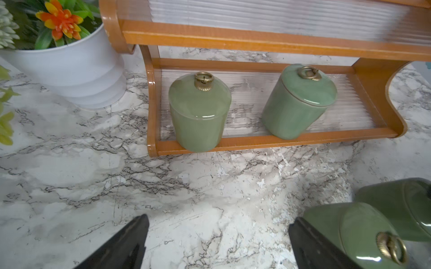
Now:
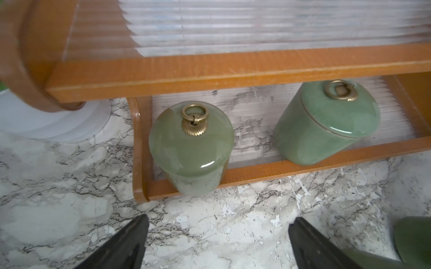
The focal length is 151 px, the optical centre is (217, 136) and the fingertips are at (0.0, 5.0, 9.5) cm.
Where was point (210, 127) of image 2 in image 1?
[213, 89]
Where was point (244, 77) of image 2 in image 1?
[241, 42]
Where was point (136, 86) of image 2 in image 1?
[175, 38]
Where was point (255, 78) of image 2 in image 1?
[248, 44]
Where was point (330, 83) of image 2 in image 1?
[302, 68]
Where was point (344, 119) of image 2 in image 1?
[311, 92]
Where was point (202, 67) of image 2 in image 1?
[215, 33]
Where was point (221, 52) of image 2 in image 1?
[227, 28]
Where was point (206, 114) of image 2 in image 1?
[212, 78]
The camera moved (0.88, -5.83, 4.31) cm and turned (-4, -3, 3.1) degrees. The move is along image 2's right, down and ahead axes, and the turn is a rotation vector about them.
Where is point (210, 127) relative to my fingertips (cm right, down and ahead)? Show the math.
Match in image 1: (213, 89)
Lens distortion: small
Corrected for the turn = (213, 89) rotated by (4, 3, -3.1) degrees = (218, 77)
Disparity in y = 77 - 127 = -50 px
Pixels from centre = 77 - 136 = -59 px
Depth = (focal length * move down - pixels from centre * move ahead) / disparity = (151 * (-5.83) - (-59) * 4.31) / (-50) = (-880.33 - (-254.29)) / (-50) = -626.04 / (-50) = 12.5 cm
Right of the camera = (x - centre x) * depth / focal length = (210 - 217) * 12.5 / 151 = -0.6 cm
Down from the camera = (y - centre y) * depth / focal length = (127 - 136) * 12.5 / 151 = -0.7 cm
From the fingertips = (right, down, depth) - fingertips = (-0.6, -0.7, 12.5) - (0.0, 5.0, 9.5) = (-0.6, -5.7, 3.0) cm
Between the fingers? no
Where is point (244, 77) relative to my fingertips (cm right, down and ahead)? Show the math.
Match in image 1: (241, 42)
Lens distortion: small, but non-square pixels can throw off triangulation
Estimated depth ~ 8.5 cm
Right of the camera ~ 1.5 cm
Down from the camera ~ -3.1 cm
From the fingertips = (right, down, depth) - fingertips = (1.5, -3.1, 8.5) - (0.0, 5.0, 9.5) = (1.5, -8.1, -1.0) cm
Between the fingers? no
